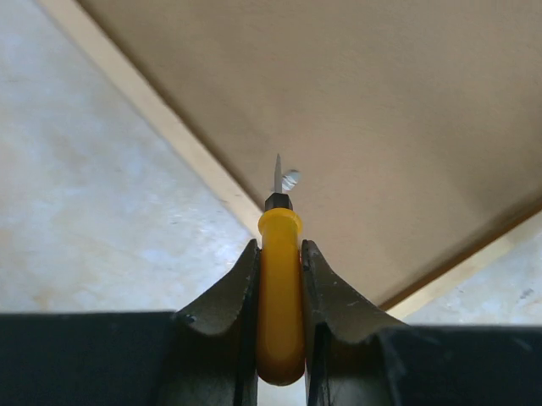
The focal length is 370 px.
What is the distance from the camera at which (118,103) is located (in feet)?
0.753

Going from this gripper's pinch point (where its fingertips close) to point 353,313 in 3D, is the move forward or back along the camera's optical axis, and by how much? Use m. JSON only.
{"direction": "back", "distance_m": 0.067}

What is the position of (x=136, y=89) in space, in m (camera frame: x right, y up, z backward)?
(-0.075, 0.064, -0.208)

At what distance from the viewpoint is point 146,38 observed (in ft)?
0.686

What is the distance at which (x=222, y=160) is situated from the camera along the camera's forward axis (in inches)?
9.28

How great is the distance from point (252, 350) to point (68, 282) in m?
0.225

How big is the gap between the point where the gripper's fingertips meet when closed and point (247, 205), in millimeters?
92

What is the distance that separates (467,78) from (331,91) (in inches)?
3.32

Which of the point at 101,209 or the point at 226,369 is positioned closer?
the point at 226,369

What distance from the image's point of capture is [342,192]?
0.806ft

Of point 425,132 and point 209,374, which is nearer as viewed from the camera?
point 209,374

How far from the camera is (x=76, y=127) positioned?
23.4 centimetres

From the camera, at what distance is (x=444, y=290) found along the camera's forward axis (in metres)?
0.267

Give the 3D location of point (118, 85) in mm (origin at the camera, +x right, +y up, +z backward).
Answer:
(-86, 66, -207)

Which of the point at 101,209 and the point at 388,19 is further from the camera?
the point at 101,209

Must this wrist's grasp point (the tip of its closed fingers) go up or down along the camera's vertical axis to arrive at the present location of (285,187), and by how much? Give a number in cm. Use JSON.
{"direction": "up", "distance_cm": 3.0}

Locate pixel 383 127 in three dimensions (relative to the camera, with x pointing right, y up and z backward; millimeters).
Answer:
(72, 48, -230)

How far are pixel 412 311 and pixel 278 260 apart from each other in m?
0.193

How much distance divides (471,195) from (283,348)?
0.683 ft

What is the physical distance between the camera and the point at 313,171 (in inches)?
9.44

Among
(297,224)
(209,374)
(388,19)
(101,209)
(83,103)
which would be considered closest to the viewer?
(209,374)

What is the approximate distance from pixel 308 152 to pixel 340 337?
0.596ft

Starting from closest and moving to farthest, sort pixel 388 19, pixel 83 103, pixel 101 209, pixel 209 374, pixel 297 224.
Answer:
pixel 209 374 → pixel 297 224 → pixel 388 19 → pixel 83 103 → pixel 101 209

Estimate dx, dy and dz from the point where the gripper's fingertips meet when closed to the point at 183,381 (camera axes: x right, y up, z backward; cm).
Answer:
(-1.7, -0.4, 10.2)

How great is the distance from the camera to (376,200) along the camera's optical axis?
0.248 meters

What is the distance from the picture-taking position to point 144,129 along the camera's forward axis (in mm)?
236

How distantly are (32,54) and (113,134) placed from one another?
0.062 meters
